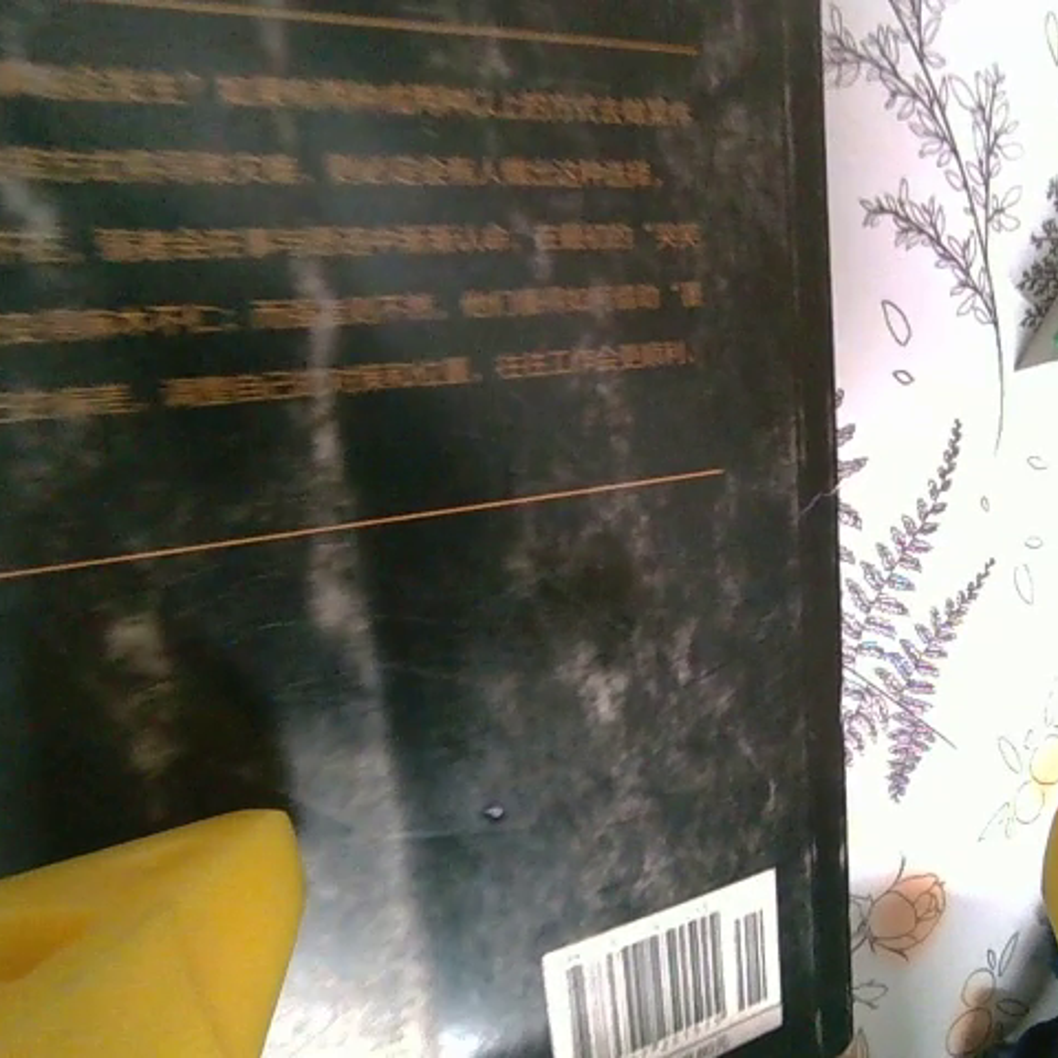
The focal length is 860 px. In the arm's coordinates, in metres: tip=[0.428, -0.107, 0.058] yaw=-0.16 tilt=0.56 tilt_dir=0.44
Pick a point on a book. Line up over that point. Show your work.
Book: pixel (393, 468)
Where the gripper would land: (585, 759)
Gap right in the picture ~ -0.023 m
Gap up in the picture ~ 0.041 m
Picture right, in the arm's axes = (cos(yaw), sin(yaw)) = (cos(-0.16), sin(-0.16)) = (0.987, -0.159)
Picture up, in the arm's axes = (-sin(yaw), cos(yaw)) = (0.159, 0.987)
Move = gap right * picture right + gap up * picture up = -0.023 * (0.987, -0.159) + 0.041 * (0.159, 0.987) = (-0.016, 0.044) m
New position = tip + move = (0.428, -0.107) + (-0.016, 0.044) = (0.412, -0.063) m
Length of the move = sqrt((-0.016)**2 + 0.044**2) = 0.047 m
Already lined up (within 0.02 m)? 0.047 >= 0.02, so no
